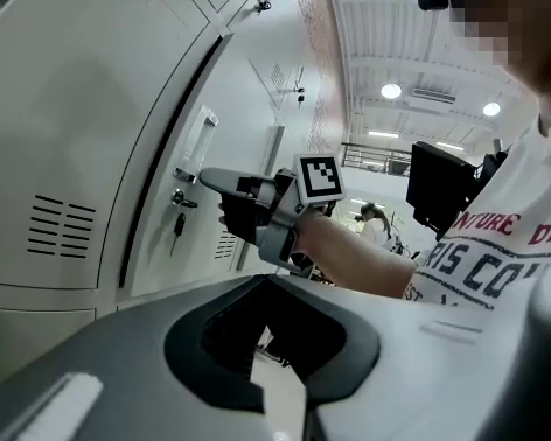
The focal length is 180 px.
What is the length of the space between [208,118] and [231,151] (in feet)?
0.276

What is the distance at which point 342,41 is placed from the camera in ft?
9.116

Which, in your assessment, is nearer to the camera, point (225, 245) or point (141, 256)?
point (141, 256)

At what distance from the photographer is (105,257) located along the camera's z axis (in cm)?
15.6

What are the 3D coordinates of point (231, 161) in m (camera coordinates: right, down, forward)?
(-0.085, -0.114, 0.321)

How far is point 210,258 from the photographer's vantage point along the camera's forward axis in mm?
339

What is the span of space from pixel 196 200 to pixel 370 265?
0.269 meters

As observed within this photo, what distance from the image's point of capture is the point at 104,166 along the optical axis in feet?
0.429

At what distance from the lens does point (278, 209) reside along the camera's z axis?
19.5 cm

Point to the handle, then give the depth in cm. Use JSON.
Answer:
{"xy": [194, 147], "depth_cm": 23.2}

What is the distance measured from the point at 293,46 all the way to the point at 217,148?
48.2cm

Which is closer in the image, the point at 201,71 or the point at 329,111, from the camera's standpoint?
the point at 201,71

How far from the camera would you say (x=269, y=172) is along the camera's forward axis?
1.493 feet

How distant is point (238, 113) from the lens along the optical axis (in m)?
0.296

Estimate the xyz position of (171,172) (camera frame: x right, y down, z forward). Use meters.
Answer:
(-0.140, -0.063, 0.206)

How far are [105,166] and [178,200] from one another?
10.9 cm

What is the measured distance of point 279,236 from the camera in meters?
0.209

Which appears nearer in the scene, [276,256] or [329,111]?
[276,256]
